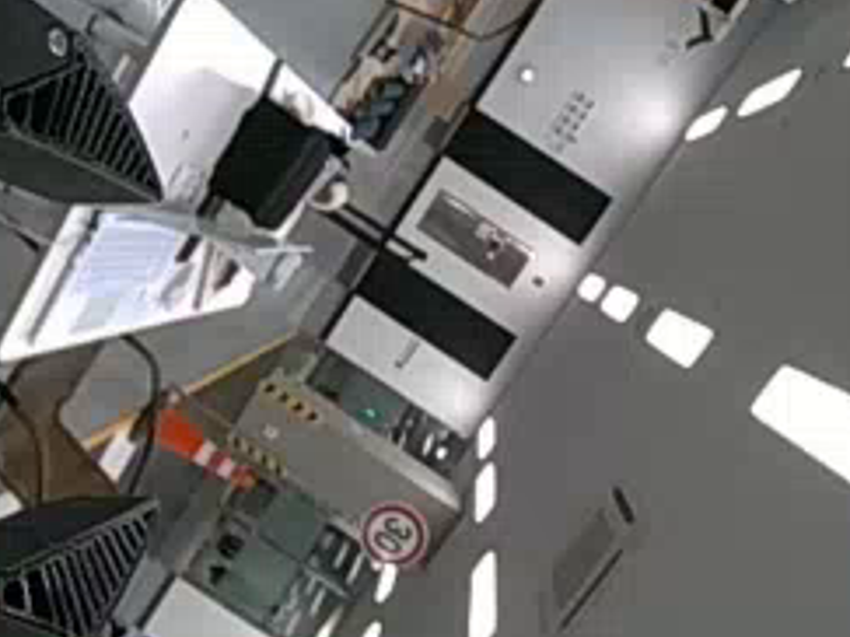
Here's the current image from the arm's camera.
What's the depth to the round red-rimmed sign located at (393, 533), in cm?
500 centimetres

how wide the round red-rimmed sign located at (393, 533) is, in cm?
44 centimetres

